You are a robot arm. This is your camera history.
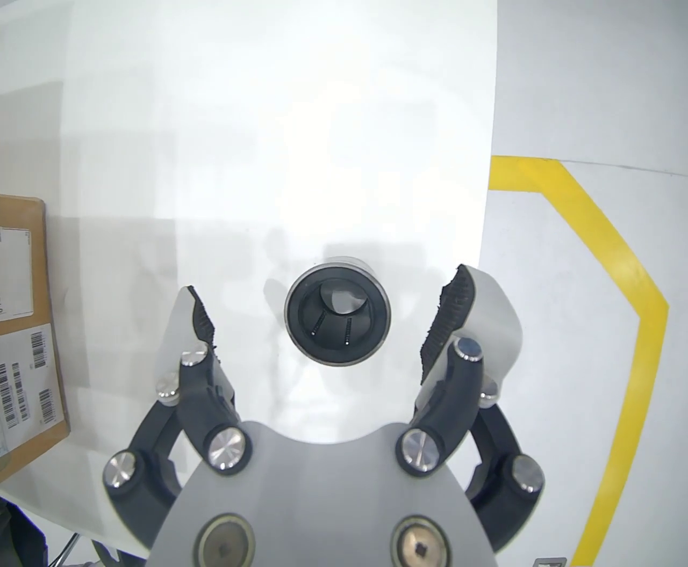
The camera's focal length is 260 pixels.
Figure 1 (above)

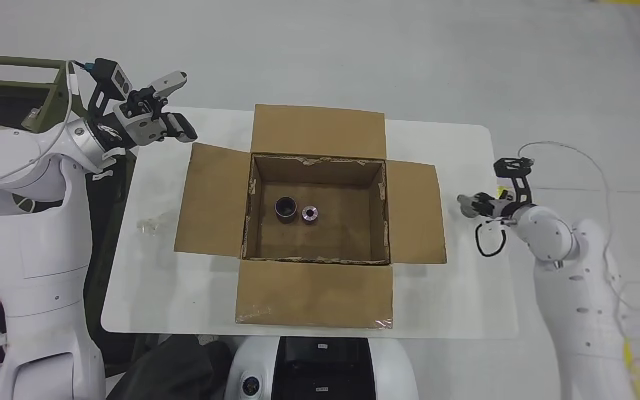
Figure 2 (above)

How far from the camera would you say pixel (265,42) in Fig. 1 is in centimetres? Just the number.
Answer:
17.1
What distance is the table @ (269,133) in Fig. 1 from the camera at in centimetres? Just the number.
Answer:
17.9
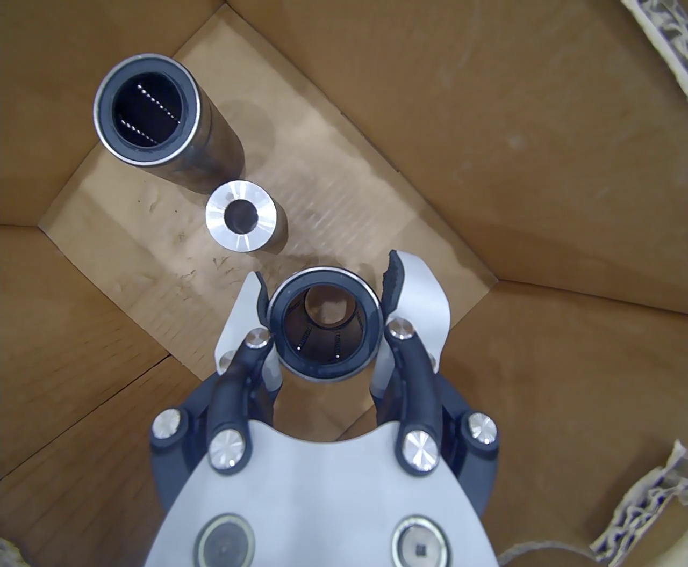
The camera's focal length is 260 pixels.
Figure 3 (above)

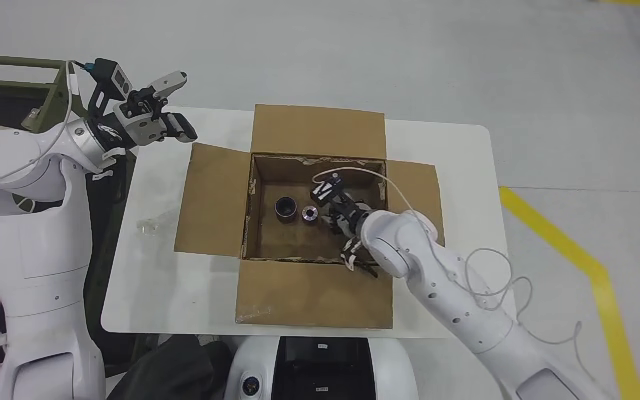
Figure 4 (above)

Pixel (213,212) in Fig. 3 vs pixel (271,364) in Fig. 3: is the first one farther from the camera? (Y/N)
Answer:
Y
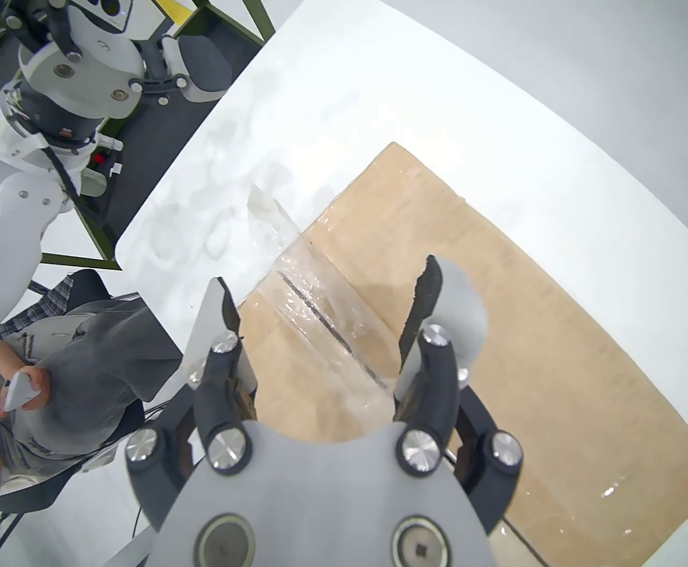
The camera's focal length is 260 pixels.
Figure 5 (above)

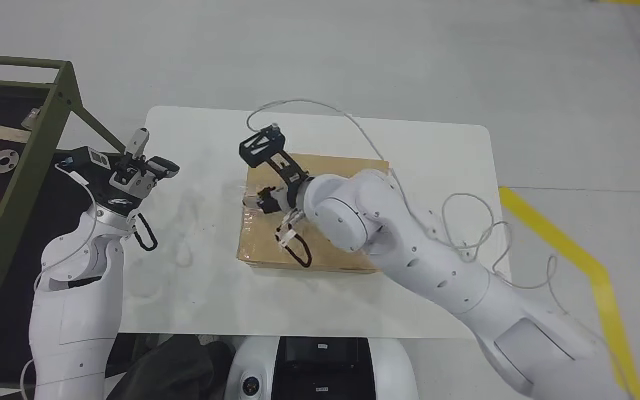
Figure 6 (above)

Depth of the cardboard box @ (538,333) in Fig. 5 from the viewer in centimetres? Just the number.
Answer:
14.6
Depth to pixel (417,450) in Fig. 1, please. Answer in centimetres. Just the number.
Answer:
5.5
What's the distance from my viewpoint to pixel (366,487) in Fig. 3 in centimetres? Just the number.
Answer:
4.9
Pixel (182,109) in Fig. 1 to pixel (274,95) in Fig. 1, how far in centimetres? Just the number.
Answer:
7.3
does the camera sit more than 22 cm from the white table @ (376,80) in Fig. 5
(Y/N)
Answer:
Y
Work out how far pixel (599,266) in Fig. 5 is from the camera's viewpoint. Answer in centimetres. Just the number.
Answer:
26.6
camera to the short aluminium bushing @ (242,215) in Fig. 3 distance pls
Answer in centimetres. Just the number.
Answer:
14.0
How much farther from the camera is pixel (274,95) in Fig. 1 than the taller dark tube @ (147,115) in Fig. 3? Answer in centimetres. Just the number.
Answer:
4.8
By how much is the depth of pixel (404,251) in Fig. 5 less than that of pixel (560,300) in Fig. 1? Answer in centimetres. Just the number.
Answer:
56.7
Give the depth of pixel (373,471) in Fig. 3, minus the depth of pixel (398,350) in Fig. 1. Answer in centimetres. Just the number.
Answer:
-13.5
